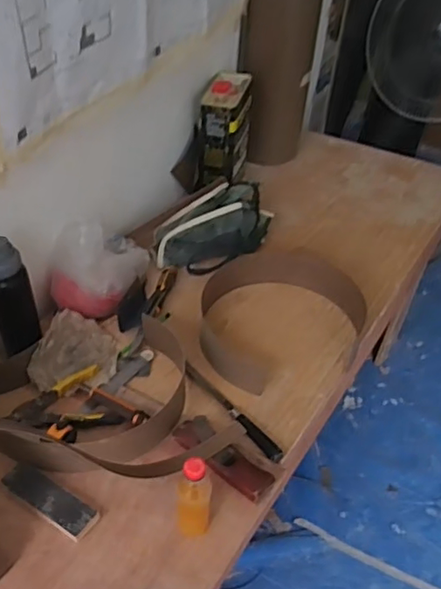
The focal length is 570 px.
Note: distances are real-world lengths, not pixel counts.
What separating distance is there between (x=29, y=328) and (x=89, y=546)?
432 millimetres

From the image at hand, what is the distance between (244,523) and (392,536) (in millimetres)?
801

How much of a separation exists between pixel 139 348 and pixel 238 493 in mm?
380

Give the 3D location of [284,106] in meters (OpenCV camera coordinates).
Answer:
(0.150, -0.454, 1.623)

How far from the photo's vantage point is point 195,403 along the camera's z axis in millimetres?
1064

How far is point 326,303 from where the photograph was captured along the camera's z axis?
4.245 feet

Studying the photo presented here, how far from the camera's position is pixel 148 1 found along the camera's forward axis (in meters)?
1.15

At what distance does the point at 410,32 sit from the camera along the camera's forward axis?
7.295ft

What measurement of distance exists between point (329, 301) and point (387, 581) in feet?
2.35

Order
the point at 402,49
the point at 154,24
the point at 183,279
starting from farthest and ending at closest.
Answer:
the point at 402,49 → the point at 183,279 → the point at 154,24

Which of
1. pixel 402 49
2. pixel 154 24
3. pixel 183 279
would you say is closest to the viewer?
pixel 154 24

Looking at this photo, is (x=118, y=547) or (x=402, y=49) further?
(x=402, y=49)

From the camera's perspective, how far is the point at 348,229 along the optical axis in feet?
4.77

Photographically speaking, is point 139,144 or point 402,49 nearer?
point 139,144

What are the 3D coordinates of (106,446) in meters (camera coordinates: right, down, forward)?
(-0.178, 0.239, 0.865)

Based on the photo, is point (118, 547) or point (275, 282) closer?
point (118, 547)

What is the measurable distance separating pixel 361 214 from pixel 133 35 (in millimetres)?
687

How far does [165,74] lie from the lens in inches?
50.63

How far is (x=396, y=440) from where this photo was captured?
5.663ft

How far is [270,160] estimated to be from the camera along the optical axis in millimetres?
1709

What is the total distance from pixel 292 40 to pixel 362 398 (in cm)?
99.5

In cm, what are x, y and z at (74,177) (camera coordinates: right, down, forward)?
(-28.4, -21.4, 114.8)

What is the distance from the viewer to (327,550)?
1446 mm
